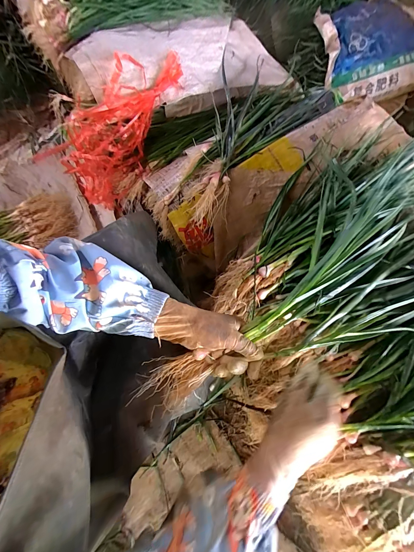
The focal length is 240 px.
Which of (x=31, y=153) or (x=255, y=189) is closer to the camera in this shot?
(x=255, y=189)

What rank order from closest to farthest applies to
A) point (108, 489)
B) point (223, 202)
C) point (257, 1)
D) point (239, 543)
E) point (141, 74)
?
point (239, 543), point (108, 489), point (223, 202), point (141, 74), point (257, 1)

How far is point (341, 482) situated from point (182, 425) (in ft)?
1.284

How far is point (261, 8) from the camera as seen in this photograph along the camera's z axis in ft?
3.270

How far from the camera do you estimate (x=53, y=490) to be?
0.620 ft

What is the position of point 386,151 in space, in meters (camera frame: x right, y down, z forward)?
(0.372, -0.258, 0.497)

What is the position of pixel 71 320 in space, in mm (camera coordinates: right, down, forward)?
(-162, 53, 288)

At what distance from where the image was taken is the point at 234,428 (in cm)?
65.3

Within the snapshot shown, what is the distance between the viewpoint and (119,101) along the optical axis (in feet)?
1.978

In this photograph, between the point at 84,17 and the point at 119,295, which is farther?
the point at 84,17

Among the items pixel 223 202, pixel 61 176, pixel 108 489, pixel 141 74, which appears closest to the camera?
pixel 108 489

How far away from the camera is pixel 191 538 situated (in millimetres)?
253

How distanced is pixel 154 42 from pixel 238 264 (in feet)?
2.279

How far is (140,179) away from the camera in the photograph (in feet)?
2.228

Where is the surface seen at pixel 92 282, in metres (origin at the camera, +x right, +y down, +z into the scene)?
(-0.146, 0.008, 0.305)

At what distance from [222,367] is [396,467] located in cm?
31.7

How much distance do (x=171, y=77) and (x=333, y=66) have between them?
1.988ft

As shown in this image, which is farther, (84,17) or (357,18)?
(357,18)

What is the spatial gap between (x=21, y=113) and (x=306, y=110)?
946 millimetres

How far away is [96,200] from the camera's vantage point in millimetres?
703

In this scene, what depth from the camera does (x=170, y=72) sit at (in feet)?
2.051

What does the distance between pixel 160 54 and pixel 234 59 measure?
0.767 feet

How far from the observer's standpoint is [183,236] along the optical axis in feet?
1.730
